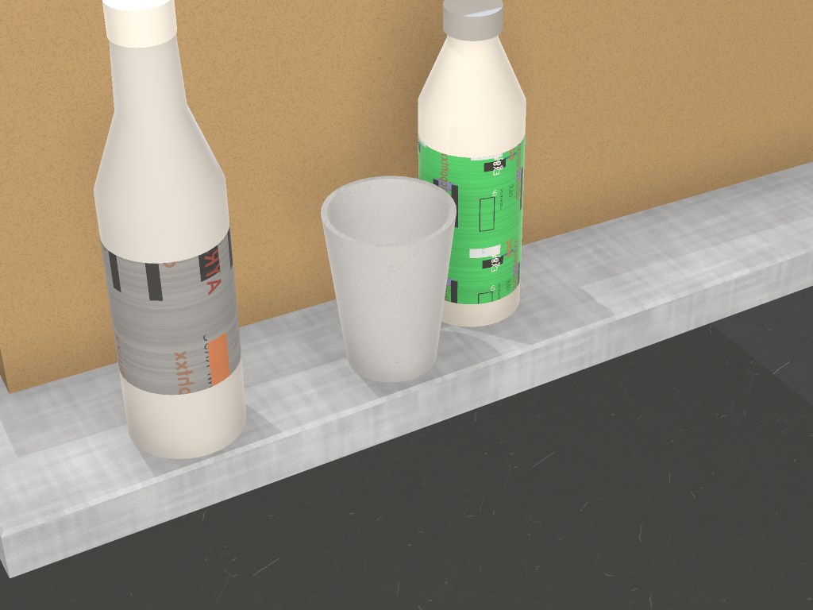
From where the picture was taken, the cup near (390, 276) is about 787 mm away.
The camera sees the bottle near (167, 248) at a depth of 716 mm.
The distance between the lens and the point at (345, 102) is 832 mm.
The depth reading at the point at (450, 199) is 810 mm.
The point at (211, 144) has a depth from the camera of 808 mm.
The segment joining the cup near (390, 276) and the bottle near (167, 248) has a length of 122 mm.
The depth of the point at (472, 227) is 838 mm.
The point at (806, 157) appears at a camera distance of 1012 mm.
